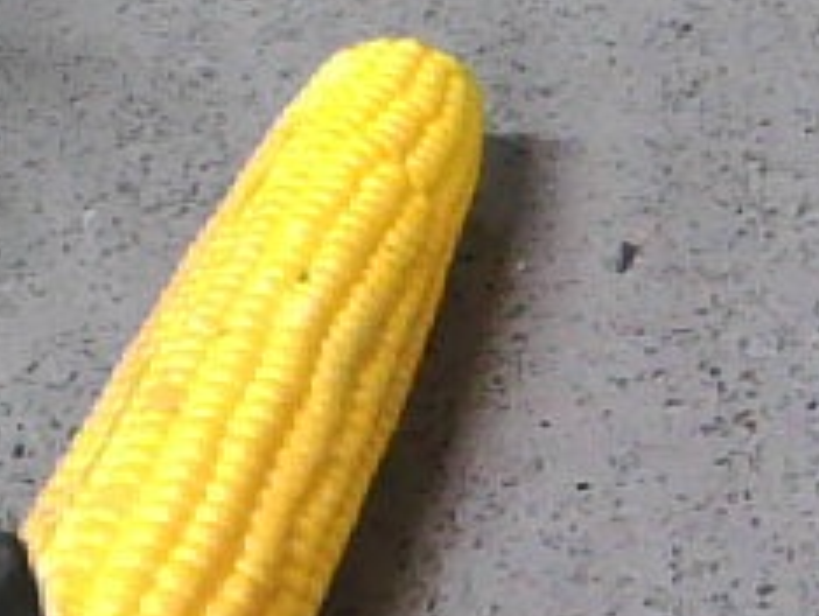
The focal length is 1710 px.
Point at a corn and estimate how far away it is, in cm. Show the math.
Location: (187, 530)
Edge pixels: (125, 359), (373, 465)
Size in pixels = √((373 - 125)² + (465 - 359)²) = 270 px
Actual size ≈ 4.6 cm
Depth = focal length × actual size / size in pixels = 1710 × 4.6 / 270 = 29.1 cm
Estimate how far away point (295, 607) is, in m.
0.278
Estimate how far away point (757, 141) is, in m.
0.381
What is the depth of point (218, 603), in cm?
26.7
